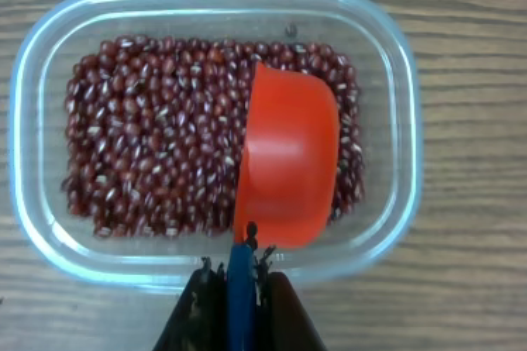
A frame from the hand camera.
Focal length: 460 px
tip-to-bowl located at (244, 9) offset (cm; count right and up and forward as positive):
(-0.5, +3.8, +11.5)
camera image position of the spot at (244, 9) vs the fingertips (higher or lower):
higher
